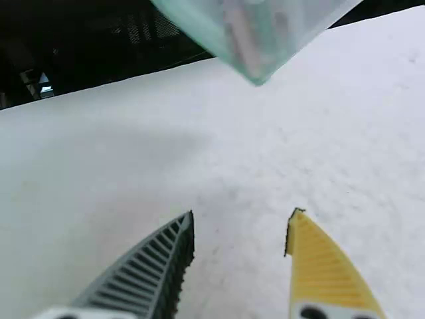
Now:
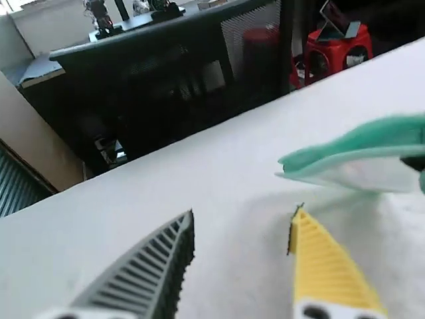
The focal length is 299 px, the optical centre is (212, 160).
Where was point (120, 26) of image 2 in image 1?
out of view
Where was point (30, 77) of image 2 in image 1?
out of view
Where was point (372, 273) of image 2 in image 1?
hidden
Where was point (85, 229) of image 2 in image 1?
out of view
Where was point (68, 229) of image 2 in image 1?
out of view
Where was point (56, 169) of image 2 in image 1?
out of view
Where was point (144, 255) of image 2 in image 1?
on the gripper
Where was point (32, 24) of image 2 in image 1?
out of view
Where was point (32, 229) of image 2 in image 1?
out of view
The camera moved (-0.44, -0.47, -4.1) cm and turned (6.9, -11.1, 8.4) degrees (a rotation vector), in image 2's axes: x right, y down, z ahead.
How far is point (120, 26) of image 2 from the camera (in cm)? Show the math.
In image 1: out of view, so can't triangulate
Depth by eye ≈ 103.7 cm
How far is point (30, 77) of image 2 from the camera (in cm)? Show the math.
In image 1: out of view, so can't triangulate
Depth by eye ≈ 123.4 cm
